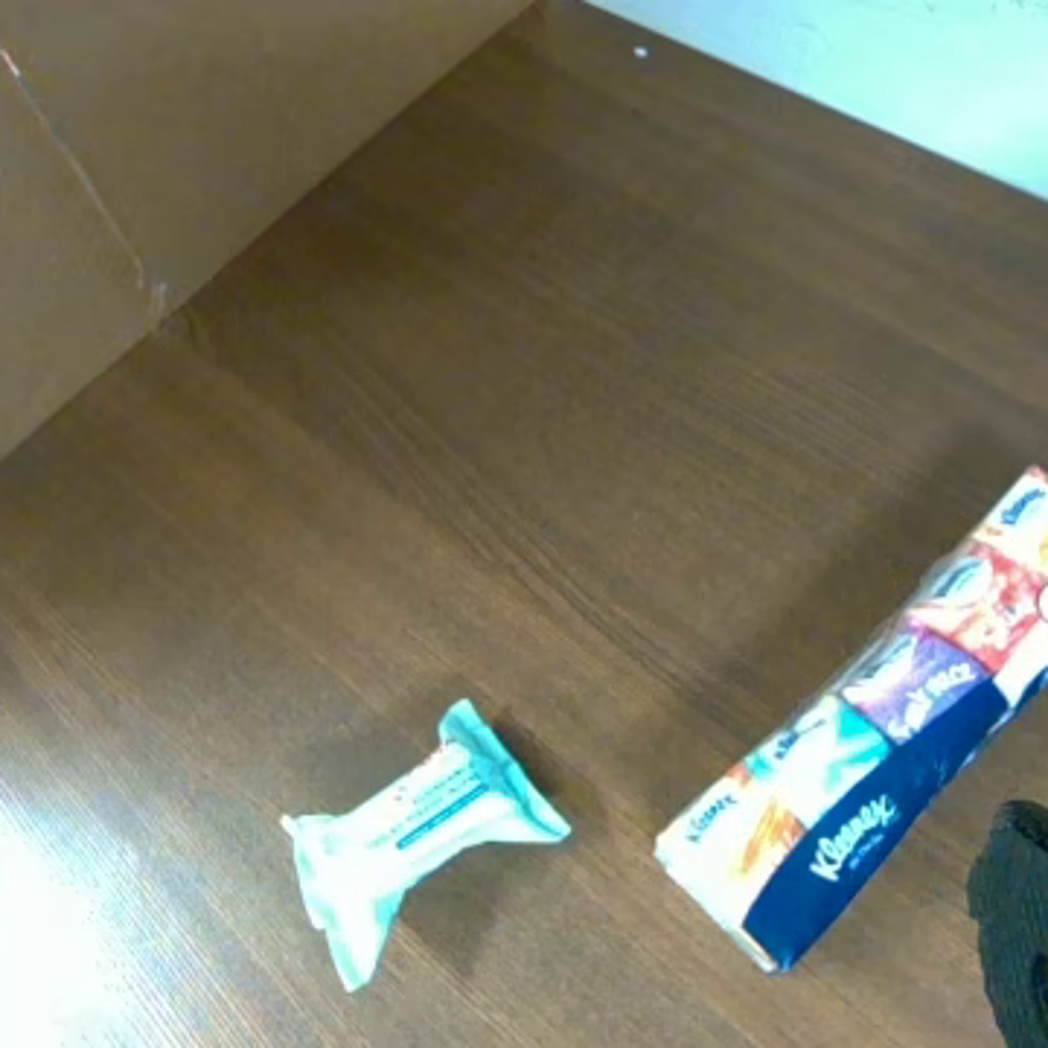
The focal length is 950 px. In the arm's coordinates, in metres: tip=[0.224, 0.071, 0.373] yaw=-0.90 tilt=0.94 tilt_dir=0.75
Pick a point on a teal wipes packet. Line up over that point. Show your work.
Teal wipes packet: at (461, 802)
Spot straight below the gripper: (599, 982)
Gap right in the picture: about -0.060 m
Gap up in the picture: about 0.074 m
Picture right, in the arm's axes = (cos(yaw), sin(yaw)) = (cos(-0.90), sin(-0.90)) = (0.622, -0.783)
Picture up, in the arm's axes = (-sin(yaw), cos(yaw)) = (0.783, 0.622)
Move = gap right * picture right + gap up * picture up = -0.060 * (0.622, -0.783) + 0.074 * (0.783, 0.622) = (0.021, 0.093) m
New position = tip + move = (0.224, 0.071) + (0.021, 0.093) = (0.245, 0.164) m
Distance to move = sqrt(0.021^2 + 0.093^2) = 0.095 m
Lined up before the move (within 0.02 m)? 0.095 >= 0.02, so no
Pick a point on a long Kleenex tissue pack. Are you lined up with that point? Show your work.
Long Kleenex tissue pack: at (778, 842)
Spot straight below the gripper: (599, 982)
Gap right in the picture: about 0.080 m
Gap up in the picture: about 0.053 m
Picture right, in the arm's axes = (cos(yaw), sin(yaw)) = (cos(-0.90), sin(-0.90)) = (0.622, -0.783)
Picture up, in the arm's axes = (-sin(yaw), cos(yaw)) = (0.783, 0.622)
Move = gap right * picture right + gap up * picture up = 0.080 * (0.622, -0.783) + 0.053 * (0.783, 0.622) = (0.091, -0.030) m
New position = tip + move = (0.224, 0.071) + (0.091, -0.030) = (0.315, 0.041) m
Distance to move = sqrt(0.091^2 + (-0.030)^2) = 0.096 m
Lined up (within 0.02 m)? 0.096 >= 0.02, so no
